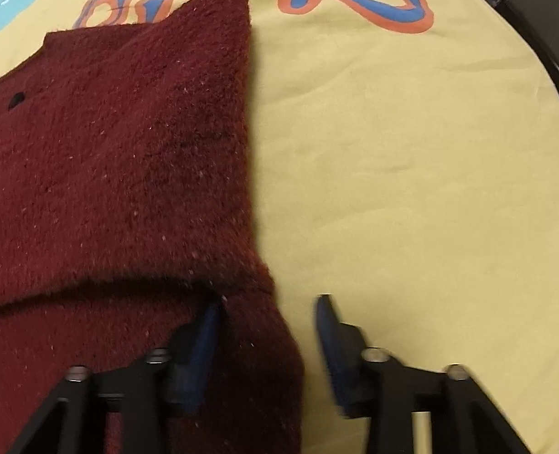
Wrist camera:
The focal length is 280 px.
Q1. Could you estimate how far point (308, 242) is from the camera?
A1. roughly 13.1 centimeters

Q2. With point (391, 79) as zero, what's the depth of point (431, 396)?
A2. roughly -9.3 centimeters

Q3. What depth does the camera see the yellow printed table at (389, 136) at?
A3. roughly 14.5 centimeters

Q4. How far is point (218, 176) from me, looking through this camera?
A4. roughly 11.8 centimeters

